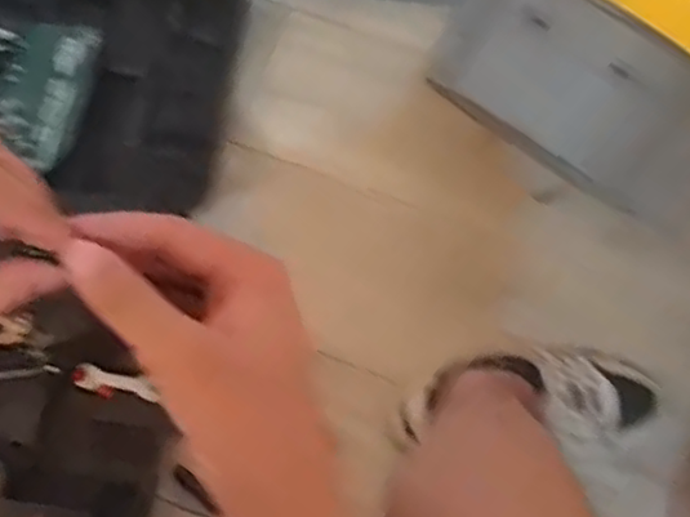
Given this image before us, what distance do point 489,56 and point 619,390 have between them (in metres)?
0.361

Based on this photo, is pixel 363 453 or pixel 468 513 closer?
pixel 468 513

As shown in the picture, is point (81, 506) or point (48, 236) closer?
point (48, 236)

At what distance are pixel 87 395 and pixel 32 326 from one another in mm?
91

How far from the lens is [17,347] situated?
81.4 centimetres

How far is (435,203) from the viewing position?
0.943 m

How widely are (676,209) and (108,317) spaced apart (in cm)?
79.6

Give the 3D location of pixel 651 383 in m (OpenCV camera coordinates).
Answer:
(0.335, 0.137, 0.899)

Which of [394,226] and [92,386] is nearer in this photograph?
[92,386]

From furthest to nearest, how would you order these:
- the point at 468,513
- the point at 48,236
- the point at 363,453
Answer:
the point at 363,453
the point at 468,513
the point at 48,236

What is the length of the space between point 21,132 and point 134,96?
13.1 centimetres

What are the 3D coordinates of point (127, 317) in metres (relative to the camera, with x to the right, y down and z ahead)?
(-0.083, 0.023, 0.302)

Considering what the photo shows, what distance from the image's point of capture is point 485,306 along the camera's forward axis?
965mm

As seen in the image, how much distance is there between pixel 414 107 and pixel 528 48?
0.632ft

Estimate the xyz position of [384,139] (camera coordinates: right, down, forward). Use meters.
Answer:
(0.046, -0.138, 0.933)

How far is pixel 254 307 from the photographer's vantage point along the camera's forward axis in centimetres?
31.9

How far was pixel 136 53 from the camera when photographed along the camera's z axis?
945mm

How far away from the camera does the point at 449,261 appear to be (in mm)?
958

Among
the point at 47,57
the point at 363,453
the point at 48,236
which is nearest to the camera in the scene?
the point at 48,236

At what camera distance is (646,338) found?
0.926 m

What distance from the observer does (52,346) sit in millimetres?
813

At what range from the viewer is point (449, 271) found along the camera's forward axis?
3.145 ft

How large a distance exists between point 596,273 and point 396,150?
275 millimetres
